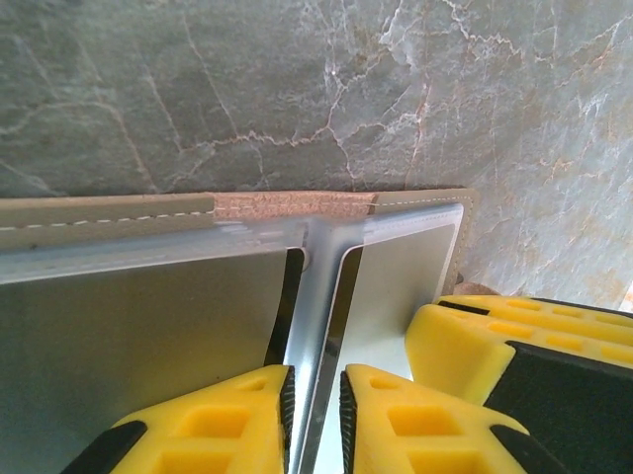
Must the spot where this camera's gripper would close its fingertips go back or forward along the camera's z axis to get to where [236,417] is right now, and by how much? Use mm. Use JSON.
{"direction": "back", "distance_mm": 24}

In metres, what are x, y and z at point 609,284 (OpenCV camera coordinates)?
(0.293, 0.046, 0.379)

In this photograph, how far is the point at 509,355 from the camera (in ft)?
0.288

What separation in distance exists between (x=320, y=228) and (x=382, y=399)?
0.037 m

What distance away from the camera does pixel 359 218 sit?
98mm

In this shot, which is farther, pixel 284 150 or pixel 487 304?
pixel 487 304

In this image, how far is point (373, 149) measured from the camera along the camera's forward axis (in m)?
0.098

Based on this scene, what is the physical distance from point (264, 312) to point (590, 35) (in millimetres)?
166

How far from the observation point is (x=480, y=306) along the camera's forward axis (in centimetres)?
12.5

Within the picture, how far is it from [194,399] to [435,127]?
0.304 ft

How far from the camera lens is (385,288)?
11.2cm

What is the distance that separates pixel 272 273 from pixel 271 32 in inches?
1.81

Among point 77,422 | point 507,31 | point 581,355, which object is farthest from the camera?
point 507,31

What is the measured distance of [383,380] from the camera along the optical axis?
3.18 inches

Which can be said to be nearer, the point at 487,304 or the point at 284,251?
the point at 284,251

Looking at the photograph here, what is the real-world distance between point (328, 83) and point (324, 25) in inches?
0.43

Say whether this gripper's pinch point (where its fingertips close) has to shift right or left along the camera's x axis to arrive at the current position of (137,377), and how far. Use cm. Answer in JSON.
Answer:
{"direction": "left", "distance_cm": 3.2}

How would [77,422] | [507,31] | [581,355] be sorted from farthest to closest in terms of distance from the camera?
[507,31], [581,355], [77,422]

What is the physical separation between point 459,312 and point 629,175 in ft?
0.798

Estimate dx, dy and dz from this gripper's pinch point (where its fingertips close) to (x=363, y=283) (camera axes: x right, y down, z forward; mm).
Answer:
(12, -23, 10)

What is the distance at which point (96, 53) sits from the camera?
5.5 centimetres

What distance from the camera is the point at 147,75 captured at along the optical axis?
6.0 centimetres

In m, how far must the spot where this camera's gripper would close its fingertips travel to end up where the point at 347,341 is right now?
0.017

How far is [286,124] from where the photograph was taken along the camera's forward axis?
0.080m

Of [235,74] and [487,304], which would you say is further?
[487,304]

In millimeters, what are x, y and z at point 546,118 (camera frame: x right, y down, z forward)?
(93, -47, 153)

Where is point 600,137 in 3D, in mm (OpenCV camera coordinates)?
(151, -53, 202)
